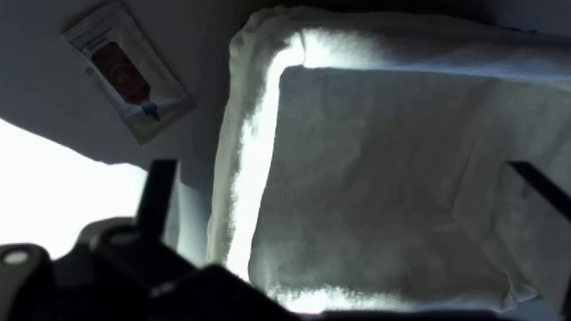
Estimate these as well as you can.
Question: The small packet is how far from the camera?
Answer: 12.0 inches

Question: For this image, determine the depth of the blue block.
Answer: There isn't a blue block in this view.

